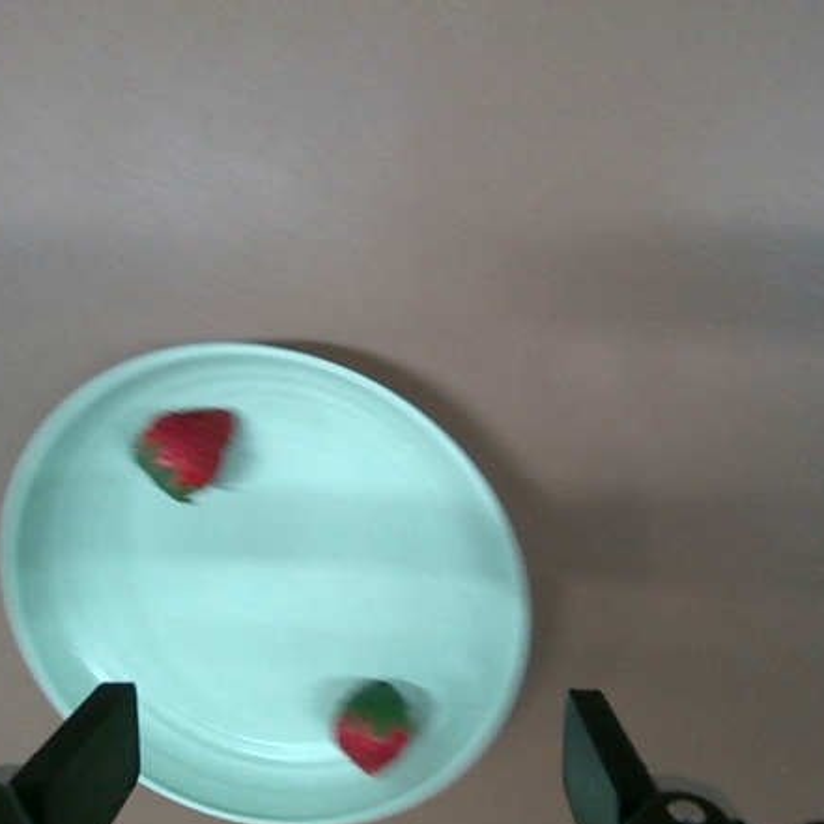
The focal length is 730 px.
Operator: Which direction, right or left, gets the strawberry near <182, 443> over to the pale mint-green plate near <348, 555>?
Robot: Right
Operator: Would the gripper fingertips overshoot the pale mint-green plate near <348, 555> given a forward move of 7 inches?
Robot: Yes
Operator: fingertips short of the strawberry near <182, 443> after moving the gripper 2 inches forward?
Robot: Yes
